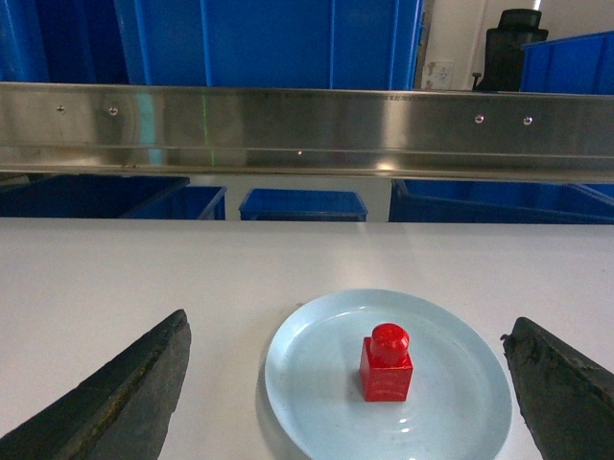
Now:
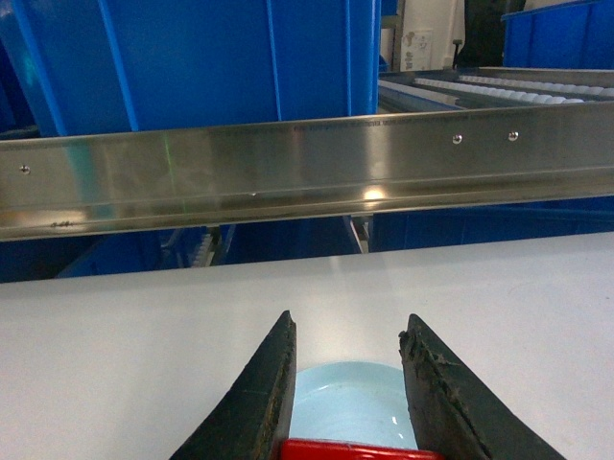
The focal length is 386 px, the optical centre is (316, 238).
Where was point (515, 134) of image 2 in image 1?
[529, 119]
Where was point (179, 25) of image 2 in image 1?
[259, 0]
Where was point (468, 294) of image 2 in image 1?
[480, 259]
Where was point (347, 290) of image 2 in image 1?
[372, 248]
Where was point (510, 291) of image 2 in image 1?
[518, 260]
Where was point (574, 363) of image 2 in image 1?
[571, 313]
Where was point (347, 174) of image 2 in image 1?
[382, 141]
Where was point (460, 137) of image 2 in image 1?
[481, 117]
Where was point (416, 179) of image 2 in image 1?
[441, 152]
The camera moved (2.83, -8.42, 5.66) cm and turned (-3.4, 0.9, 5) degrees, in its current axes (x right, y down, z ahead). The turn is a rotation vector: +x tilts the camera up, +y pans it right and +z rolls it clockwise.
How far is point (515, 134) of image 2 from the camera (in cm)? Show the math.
In image 1: (529, 119)
Lens distortion: small
With the camera's turn undone = (529, 119) rotated by (3.4, -0.9, -5) degrees = (513, 76)
Parallax in y = 76 - 134 = -58 px
Pixels from centre = 76 - 238 = -162 px
Depth = (focal length * move down - pixels from centre * move ahead) / parallax = (386 * (-8.42) - (-162) * 5.66) / (-58) = (-3250.12 - (-916.92)) / (-58) = -2333.2 / (-58) = 40.2 cm
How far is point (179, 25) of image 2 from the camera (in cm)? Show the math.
In image 1: (259, 0)
Lens distortion: small
With the camera's turn undone = (259, 0) rotated by (3.4, -0.9, -5) degrees = (228, -27)
Parallax in y = -27 - 25 = -52 px
Pixels from centre = -27 - 238 = -265 px
Depth = (focal length * move down - pixels from centre * move ahead) / parallax = (386 * (-8.42) - (-265) * 5.66) / (-52) = (-3250.12 - (-1499.9)) / (-52) = -1750.22 / (-52) = 33.7 cm
